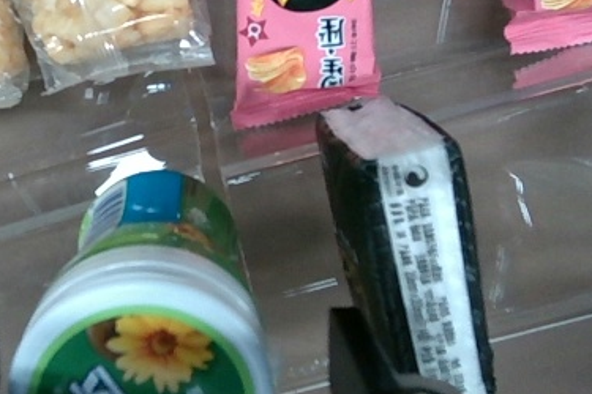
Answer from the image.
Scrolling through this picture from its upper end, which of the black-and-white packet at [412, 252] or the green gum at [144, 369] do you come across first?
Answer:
the black-and-white packet
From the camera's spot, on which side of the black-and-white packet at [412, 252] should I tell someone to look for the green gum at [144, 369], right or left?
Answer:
left
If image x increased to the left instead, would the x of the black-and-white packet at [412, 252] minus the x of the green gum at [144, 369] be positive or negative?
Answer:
negative
